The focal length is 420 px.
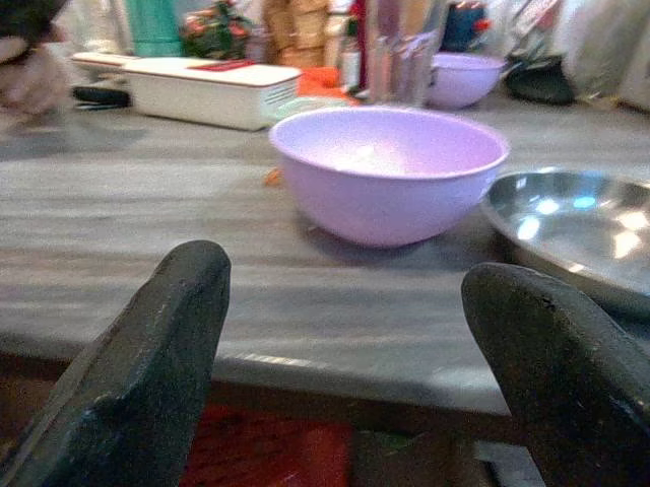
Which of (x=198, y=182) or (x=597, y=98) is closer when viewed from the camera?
(x=198, y=182)

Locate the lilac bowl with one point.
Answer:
(388, 168)

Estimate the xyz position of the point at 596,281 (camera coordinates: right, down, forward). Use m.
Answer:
(0.123, 0.017, 0.187)

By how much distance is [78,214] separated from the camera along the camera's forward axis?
0.944 ft

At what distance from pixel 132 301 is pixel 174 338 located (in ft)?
0.039

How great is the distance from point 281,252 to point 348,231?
1.82 inches

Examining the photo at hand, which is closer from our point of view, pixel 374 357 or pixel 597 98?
pixel 374 357

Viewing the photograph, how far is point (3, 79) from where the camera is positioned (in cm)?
36.3

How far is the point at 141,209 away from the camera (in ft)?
0.978

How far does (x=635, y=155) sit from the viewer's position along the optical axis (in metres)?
0.432

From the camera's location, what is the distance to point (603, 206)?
0.276 meters

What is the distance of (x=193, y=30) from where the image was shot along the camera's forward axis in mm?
628

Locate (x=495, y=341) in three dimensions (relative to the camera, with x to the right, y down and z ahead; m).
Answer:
(0.037, 0.022, 0.090)

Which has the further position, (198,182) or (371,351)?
(198,182)

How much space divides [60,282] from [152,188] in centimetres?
12.7

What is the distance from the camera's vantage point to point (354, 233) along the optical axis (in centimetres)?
23.3

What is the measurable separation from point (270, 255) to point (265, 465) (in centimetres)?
27.1

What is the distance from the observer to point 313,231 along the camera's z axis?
0.898 ft
